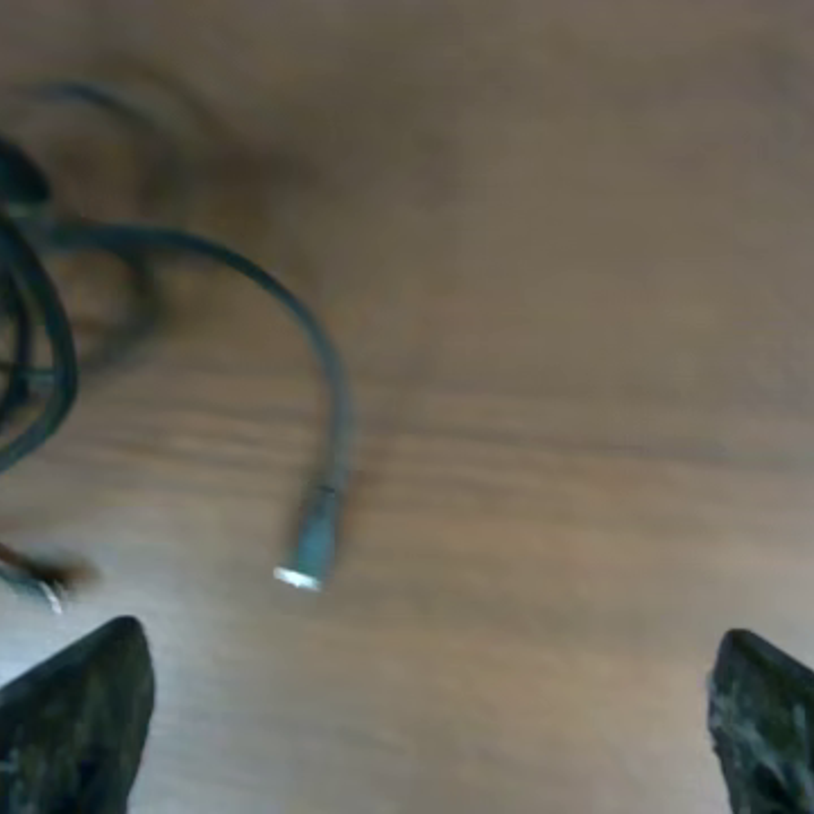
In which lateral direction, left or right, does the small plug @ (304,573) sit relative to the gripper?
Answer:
Left
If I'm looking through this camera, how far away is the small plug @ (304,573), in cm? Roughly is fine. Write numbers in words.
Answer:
Thirty-one centimetres
